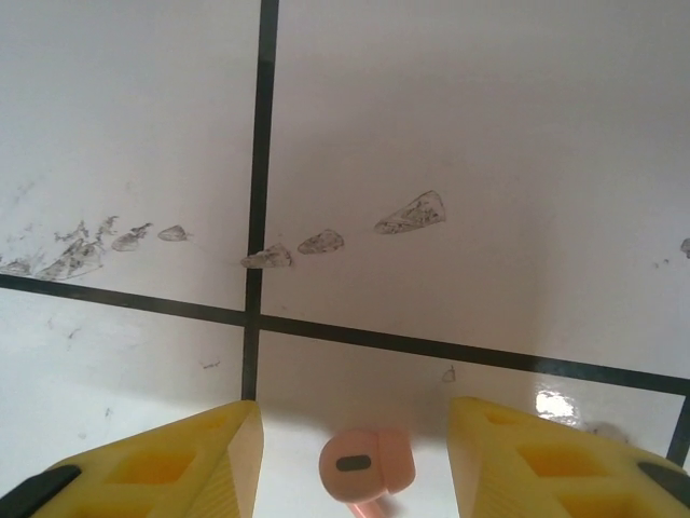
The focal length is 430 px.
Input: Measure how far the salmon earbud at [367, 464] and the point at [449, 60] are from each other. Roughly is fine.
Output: My estimate is 87 millimeters.
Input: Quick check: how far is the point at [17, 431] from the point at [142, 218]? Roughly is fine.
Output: Estimated: 78 millimeters.
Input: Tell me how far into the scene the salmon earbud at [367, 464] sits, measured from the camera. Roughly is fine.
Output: The depth is 94 millimeters.
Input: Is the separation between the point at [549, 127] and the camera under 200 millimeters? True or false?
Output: True.
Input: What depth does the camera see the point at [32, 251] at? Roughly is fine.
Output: 108 millimeters.
